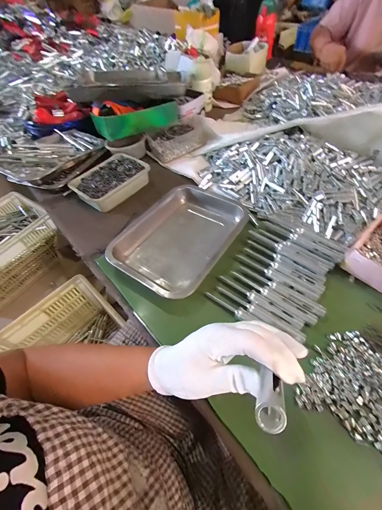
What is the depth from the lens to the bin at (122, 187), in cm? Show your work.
Opposite edges: (84, 202), (144, 162)
True span across the line of sight ≈ 18.5 cm
Span in pixels = √((144 − 84)² + (202 − 162)²) = 72 px
Focal length ≈ 230 px
Distance = focal length × true span ÷ span in pixels = 230 × 18.5 ÷ 72 = 59.1 cm
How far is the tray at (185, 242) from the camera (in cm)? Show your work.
Opposite edges: (214, 193), (143, 285)
True span across the line of sight ≈ 23.4 cm
Span in pixels = √((214 − 143)² + (285 − 193)²) = 116 px
Distance = focal length × true span ÷ span in pixels = 230 × 23.4 ÷ 116 = 46.4 cm
